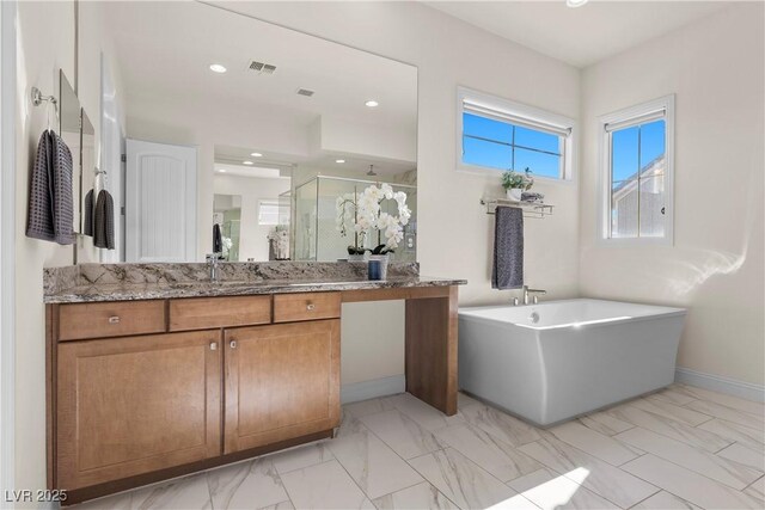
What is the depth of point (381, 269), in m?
2.508
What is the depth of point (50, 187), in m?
1.313
